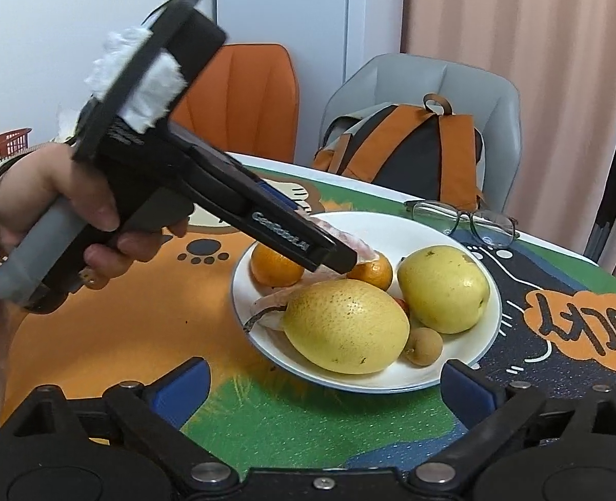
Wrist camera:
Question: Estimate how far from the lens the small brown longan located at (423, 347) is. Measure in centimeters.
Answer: 23.9 centimeters

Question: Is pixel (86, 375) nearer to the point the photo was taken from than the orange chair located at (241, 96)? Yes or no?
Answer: yes

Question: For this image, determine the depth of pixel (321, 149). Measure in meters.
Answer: 0.828 meters

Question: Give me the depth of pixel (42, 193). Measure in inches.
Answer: 6.1 inches

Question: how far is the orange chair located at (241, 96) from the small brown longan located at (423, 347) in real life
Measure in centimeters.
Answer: 103.3 centimeters

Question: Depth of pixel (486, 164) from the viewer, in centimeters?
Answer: 67.6 centimeters

